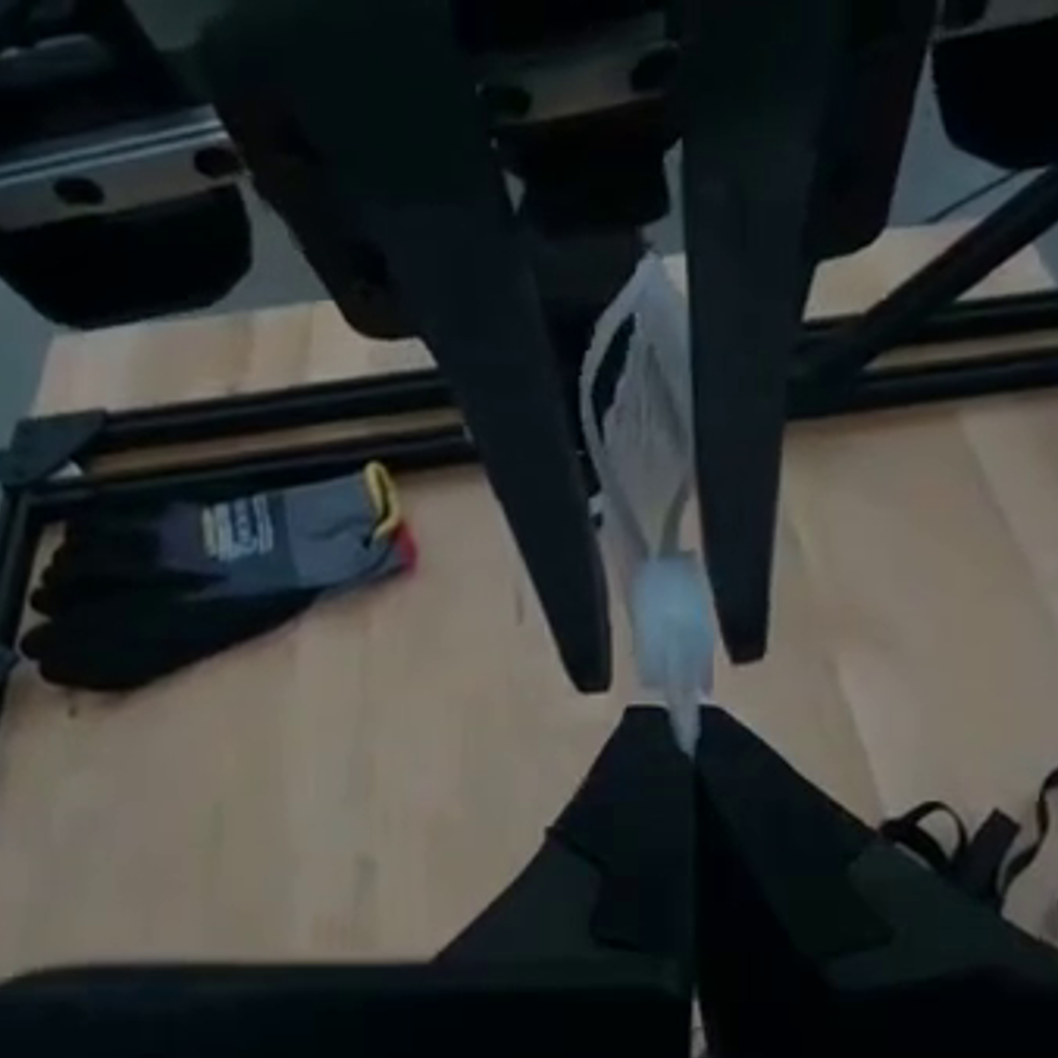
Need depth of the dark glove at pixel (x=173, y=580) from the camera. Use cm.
59.3

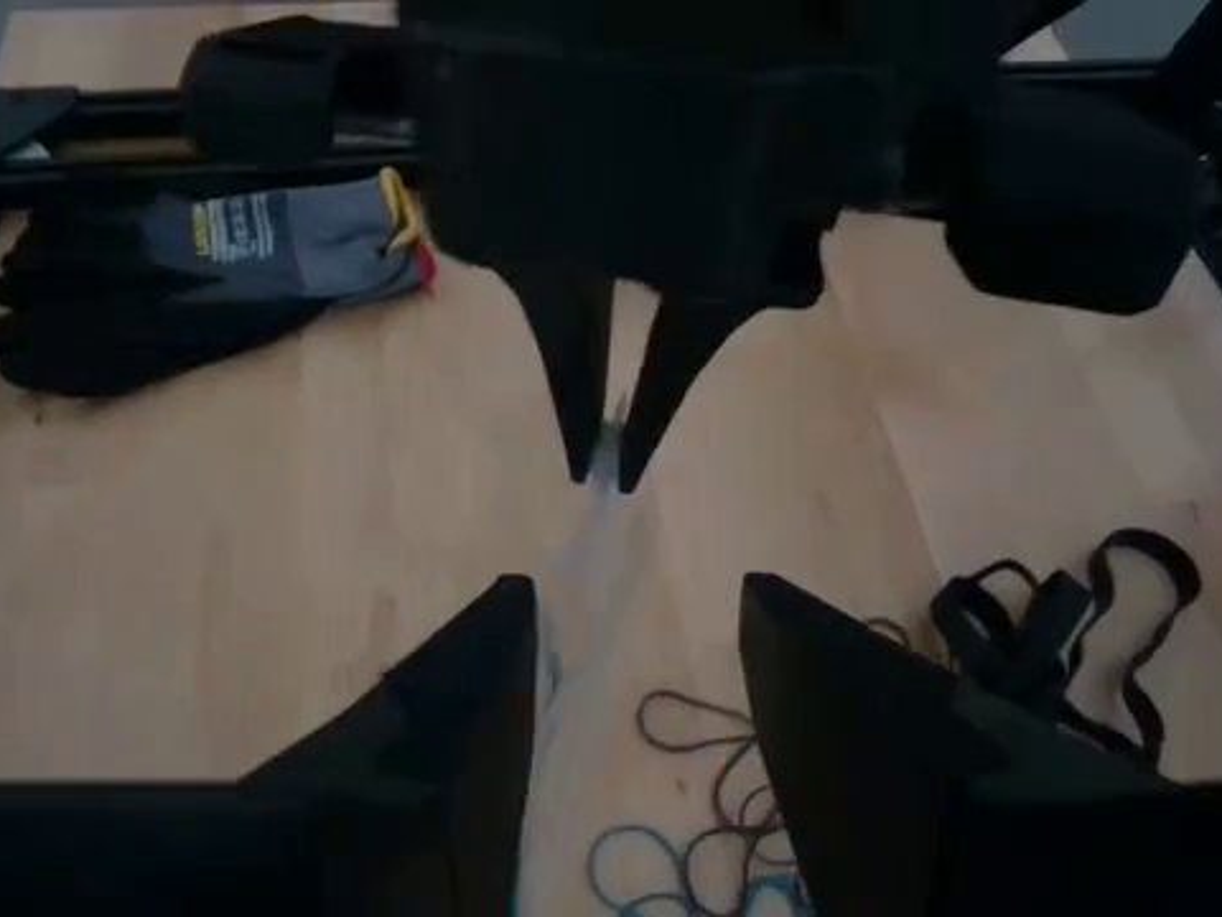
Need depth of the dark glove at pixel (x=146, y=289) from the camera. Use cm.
42.4

